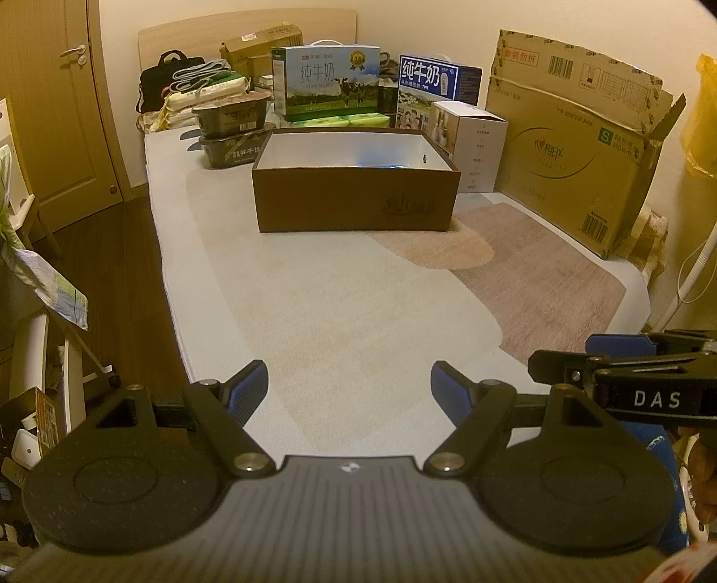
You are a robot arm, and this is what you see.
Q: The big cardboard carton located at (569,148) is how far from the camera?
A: ~0.525 m
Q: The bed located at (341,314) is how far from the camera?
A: ~0.426 m
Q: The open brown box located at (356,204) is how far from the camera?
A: ~0.537 m
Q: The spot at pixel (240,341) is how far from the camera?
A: ~0.386 m
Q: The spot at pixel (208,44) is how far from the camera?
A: ~1.308 m
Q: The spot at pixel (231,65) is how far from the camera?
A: ~1.326 m
